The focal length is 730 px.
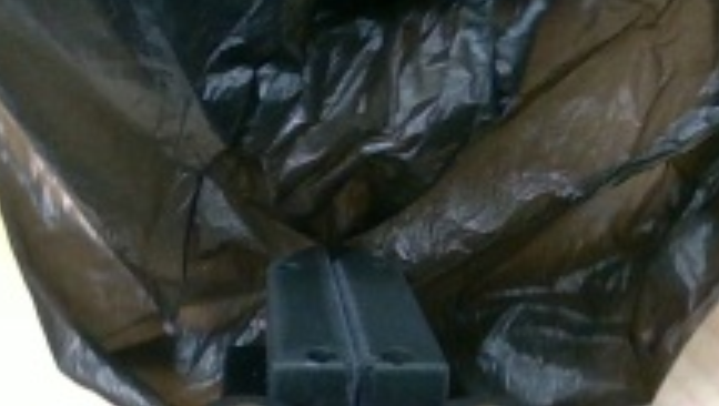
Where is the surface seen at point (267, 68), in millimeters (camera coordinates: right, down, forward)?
(-11, -16, 86)

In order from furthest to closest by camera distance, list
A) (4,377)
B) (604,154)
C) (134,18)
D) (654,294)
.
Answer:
1. (4,377)
2. (654,294)
3. (604,154)
4. (134,18)

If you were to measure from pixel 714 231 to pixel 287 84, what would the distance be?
0.069 meters

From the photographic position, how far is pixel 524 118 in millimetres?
95

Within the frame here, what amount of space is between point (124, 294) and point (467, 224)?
2.38 inches

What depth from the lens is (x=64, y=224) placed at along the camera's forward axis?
0.393 feet

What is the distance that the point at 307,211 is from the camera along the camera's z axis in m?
0.095

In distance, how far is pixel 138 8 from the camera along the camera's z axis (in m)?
0.079

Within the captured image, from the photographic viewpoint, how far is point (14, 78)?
0.086 m

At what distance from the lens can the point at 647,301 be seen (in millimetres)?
122

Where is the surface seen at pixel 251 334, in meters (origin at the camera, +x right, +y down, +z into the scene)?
(-0.018, 0.022, 0.119)

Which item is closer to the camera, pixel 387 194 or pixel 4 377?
pixel 387 194

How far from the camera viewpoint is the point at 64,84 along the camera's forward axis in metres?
0.086

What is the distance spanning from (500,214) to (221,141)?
0.124 ft

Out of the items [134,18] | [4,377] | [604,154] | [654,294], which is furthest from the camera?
[4,377]

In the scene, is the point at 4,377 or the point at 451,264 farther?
the point at 4,377

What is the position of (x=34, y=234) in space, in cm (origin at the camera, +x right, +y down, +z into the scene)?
(-5.9, 0.6, 12.5)

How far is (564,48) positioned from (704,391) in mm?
114

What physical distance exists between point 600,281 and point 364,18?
0.060 metres

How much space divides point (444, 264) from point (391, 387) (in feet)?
0.091

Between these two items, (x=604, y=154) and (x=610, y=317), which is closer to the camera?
(x=604, y=154)

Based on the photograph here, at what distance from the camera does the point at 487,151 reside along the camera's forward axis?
96 mm

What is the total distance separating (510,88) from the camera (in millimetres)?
93
